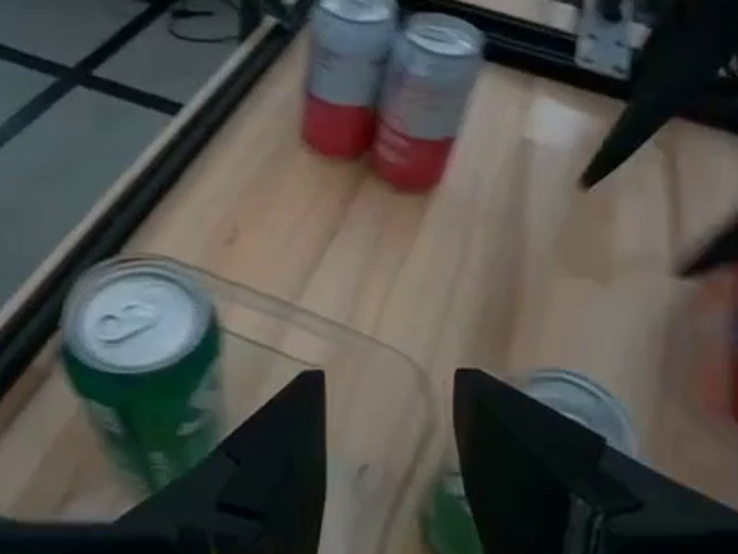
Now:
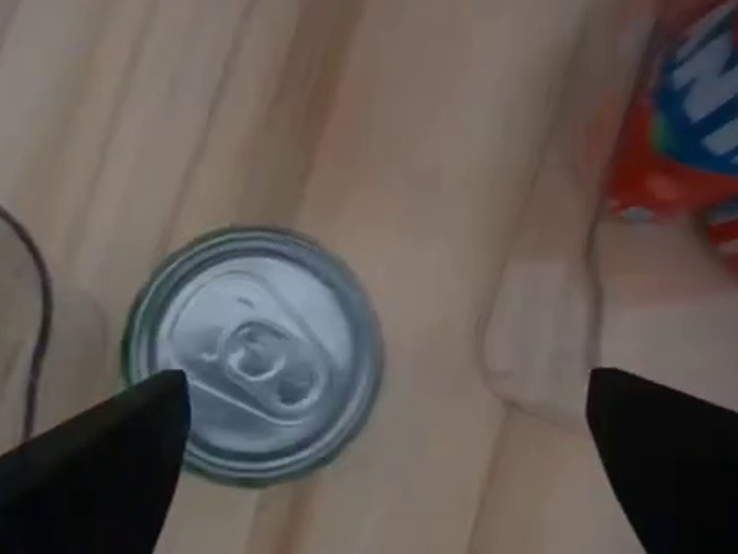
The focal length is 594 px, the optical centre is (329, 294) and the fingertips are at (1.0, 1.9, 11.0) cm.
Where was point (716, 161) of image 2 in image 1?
out of view
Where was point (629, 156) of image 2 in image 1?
[733, 387]
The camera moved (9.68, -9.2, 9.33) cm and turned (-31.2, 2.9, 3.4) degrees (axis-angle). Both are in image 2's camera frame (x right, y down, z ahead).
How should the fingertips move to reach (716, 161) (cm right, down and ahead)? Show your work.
Match in image 1: out of view, so can't triangulate
Depth ≈ 20.3 cm
Right of the camera ≈ 13.4 cm
Down from the camera ≈ -4.6 cm
Offset = (right, down, depth) - fingertips = (13.4, -4.6, 20.3) - (1.0, 1.9, 11.0) = (12.4, -6.5, 9.3) cm
Is that point where the fingertips would close? no
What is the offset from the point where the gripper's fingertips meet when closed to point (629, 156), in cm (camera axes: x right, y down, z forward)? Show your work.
Match in image 1: (733, 387)
Lens distortion: small
With the camera's turn undone = (733, 387) rotated by (31.2, -2.9, -3.4) degrees = (714, 27)
Disparity in y = 27 - 156 = -129 px
Pixels from centre = 27 - 294 = -267 px
Depth = (focal length * move down - pixels from centre * move ahead) / disparity = (594 * (-9.2) - (-267) * 9.33) / (-129) = (-5464.8 - (-2491.11)) / (-129) = -2973.69 / (-129) = 23.1 cm
Right of the camera = (x - centre x) * depth / focal length = (629 - 329) * 23.1 / 594 = 11.7 cm
Down from the camera = (y - centre y) * depth / focal length = (156 - 294) * 23.1 / 594 = -5.4 cm
Offset = (right, down, depth) - fingertips = (11.7, -5.4, 23.1) - (1.0, 1.9, 11.0) = (10.7, -7.3, 12.1) cm
Is that point where the fingertips would close? no
